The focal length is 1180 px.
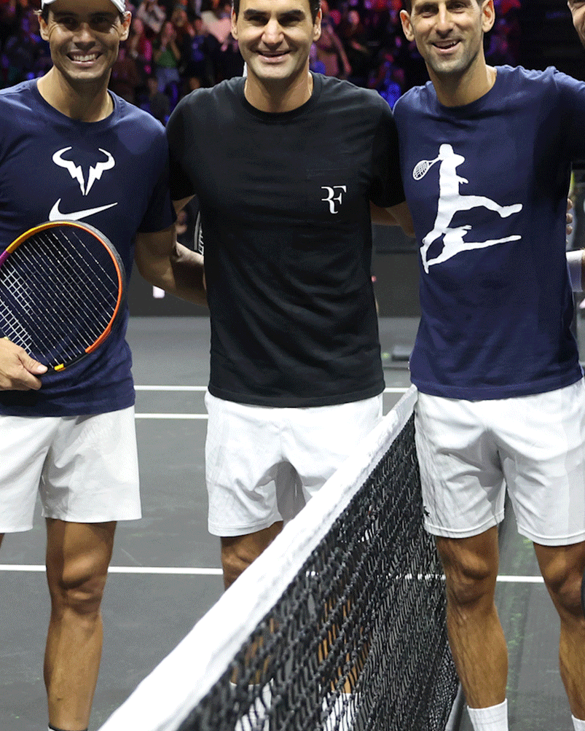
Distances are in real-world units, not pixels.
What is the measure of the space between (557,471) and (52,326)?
1242mm

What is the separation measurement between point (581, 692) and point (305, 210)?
1318 mm

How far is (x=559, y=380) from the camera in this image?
108 inches

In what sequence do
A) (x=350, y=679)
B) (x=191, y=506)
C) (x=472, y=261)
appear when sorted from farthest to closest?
1. (x=191, y=506)
2. (x=472, y=261)
3. (x=350, y=679)

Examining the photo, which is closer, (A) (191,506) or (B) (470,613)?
(B) (470,613)

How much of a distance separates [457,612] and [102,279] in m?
1.19

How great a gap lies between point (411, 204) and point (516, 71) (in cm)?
39

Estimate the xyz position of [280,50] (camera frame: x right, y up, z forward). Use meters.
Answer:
(-0.03, 0.71, 2.70)

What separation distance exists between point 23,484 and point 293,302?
0.76 meters

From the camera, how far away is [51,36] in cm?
277

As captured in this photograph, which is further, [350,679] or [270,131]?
[270,131]

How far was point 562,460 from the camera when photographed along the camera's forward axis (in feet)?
8.93

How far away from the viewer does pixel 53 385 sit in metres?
2.79

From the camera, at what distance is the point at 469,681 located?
287 cm

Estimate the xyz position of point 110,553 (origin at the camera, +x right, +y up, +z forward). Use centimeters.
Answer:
(-45, -46, 290)

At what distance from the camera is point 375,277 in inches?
421

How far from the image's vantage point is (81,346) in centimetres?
283

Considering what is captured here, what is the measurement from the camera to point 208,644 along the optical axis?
4.14 ft

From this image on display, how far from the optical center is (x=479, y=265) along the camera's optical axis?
106 inches

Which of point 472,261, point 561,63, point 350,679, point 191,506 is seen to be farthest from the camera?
point 561,63

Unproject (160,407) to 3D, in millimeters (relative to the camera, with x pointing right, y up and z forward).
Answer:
(-832, -268, 7487)

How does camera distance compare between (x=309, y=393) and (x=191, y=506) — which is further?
(x=191, y=506)

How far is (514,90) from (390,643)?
1287 mm
